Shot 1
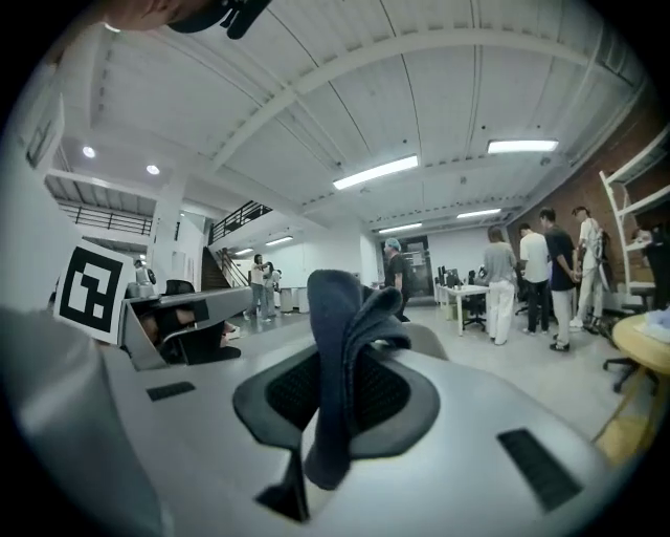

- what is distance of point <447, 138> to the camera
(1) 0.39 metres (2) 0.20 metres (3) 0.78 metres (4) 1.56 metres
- 4
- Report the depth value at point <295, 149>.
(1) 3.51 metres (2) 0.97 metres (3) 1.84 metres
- 3
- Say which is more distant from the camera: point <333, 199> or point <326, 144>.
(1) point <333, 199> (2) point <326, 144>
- 1
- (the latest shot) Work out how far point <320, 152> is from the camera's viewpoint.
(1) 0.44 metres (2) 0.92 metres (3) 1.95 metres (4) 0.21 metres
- 3
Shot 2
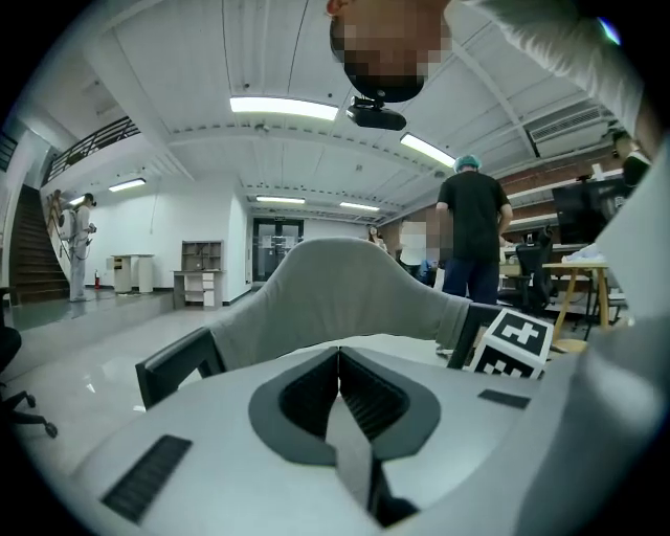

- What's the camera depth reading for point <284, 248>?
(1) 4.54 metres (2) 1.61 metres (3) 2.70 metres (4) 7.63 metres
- 1
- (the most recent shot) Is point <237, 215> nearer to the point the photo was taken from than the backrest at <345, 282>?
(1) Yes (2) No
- 2
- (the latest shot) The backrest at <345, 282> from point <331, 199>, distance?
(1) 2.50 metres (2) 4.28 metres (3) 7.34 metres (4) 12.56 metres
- 2
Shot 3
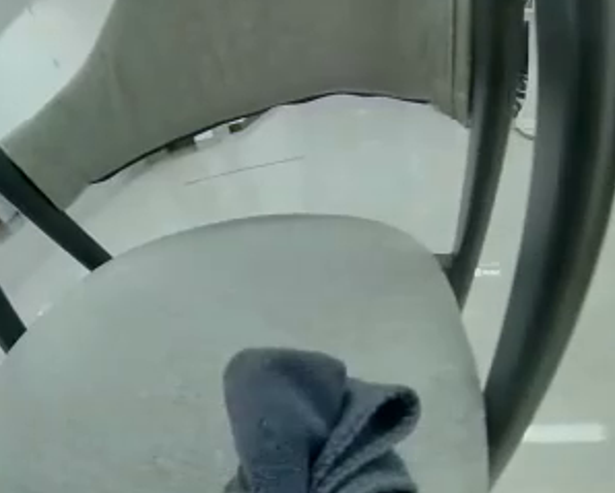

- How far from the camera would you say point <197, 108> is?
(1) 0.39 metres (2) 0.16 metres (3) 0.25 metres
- 1
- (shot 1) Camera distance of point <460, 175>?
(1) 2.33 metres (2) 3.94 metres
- 1
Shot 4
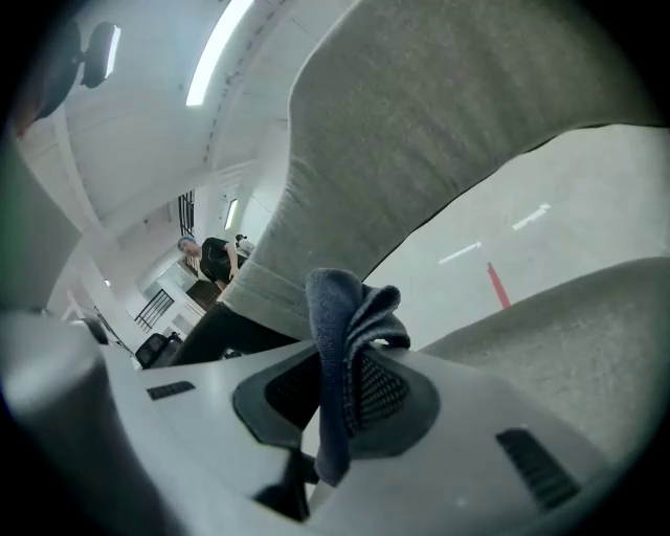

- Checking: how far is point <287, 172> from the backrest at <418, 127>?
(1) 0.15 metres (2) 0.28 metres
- 1
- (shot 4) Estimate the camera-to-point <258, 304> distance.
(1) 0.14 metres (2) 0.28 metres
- 1
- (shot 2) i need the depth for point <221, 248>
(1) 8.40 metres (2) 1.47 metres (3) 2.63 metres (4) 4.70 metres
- 3
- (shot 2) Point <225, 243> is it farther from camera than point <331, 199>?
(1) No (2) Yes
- 1
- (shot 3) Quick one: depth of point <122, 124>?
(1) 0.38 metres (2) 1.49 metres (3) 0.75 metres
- 1
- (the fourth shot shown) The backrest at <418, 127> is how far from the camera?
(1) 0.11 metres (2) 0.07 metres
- 1
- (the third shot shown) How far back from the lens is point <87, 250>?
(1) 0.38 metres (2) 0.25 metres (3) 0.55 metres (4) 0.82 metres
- 1
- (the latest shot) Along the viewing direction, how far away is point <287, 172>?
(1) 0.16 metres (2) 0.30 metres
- 1
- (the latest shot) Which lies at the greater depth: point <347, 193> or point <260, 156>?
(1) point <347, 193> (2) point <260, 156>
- 2
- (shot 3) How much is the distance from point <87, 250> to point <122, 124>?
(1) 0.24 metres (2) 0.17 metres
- 2
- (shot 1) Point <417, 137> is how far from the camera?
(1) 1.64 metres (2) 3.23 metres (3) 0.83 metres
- 1
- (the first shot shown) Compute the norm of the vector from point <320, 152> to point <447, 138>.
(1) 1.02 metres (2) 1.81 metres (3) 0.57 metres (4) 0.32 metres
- 2
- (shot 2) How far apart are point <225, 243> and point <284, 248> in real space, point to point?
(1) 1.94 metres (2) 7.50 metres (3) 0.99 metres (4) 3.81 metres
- 1
